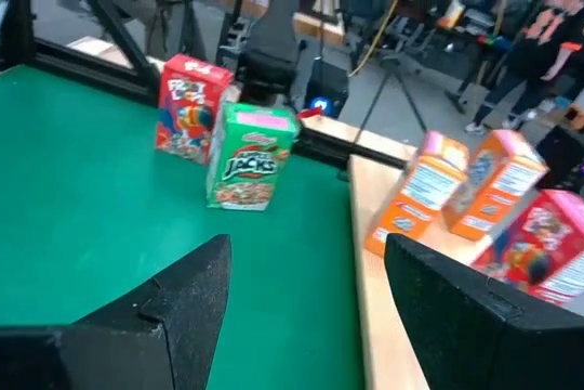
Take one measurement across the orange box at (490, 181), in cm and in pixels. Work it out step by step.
Real size ≈ 13.2 cm
Edges: (448, 228), (527, 142)
Size in the image = √((527 - 448)² + (228 - 142)²) = 117 px
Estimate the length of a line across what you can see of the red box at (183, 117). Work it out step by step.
Real size ≈ 12.4 cm
Edges: (173, 153), (201, 62)
Size in the image = √((201 - 173)² + (153 - 62)²) = 95 px
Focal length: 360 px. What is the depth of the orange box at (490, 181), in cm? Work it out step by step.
Depth = focal length · real size / size in the image = 360 · 13.2 / 117 = 40.6 cm
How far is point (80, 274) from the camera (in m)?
0.306
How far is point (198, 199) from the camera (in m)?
0.425
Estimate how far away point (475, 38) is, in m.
3.865
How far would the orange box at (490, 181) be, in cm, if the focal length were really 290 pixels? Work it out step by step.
Depth = focal length · real size / size in the image = 290 · 13.2 / 117 = 32.7 cm
